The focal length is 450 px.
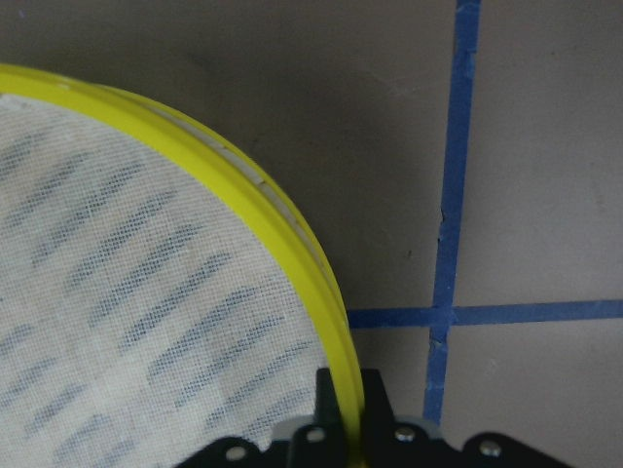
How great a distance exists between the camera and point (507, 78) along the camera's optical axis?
18.8cm

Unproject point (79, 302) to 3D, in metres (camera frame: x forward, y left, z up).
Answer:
(0.185, 0.098, -0.030)

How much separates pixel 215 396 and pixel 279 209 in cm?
9.7

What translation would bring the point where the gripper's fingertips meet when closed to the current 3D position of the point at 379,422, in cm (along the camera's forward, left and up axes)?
(-3.9, -0.6, 0.9)

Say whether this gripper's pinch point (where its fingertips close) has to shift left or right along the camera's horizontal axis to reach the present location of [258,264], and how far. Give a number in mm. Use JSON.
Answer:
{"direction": "left", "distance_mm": 32}

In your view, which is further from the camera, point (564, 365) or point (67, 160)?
point (564, 365)

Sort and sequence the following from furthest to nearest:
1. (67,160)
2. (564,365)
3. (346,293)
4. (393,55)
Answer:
(564,365) → (346,293) → (393,55) → (67,160)

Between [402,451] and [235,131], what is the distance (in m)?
0.133

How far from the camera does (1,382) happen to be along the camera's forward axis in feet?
0.605

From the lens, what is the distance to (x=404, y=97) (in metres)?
0.187

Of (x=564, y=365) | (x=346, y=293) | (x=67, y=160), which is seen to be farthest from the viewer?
(x=564, y=365)

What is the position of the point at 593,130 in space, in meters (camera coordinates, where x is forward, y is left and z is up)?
(0.198, -0.122, 0.044)

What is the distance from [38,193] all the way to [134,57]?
0.206ft

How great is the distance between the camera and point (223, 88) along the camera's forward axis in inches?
7.04

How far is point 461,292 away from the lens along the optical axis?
0.214 meters

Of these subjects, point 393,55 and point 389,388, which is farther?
point 389,388

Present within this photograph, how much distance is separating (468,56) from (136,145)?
0.441 feet

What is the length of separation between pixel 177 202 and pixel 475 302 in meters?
0.145

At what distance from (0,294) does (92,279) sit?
37 mm

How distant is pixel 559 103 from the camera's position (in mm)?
193

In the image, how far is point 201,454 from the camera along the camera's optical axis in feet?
0.345

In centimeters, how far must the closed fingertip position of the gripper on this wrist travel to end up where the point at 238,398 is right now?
4.7

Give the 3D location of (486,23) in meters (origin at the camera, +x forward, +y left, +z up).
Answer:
(0.181, -0.068, 0.084)

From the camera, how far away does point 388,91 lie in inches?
7.29

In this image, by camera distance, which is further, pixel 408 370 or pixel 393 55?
pixel 408 370

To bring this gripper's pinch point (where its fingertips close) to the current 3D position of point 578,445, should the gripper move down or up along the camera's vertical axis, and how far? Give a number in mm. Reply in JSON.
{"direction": "down", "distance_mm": 58}

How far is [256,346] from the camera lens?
0.563 ft
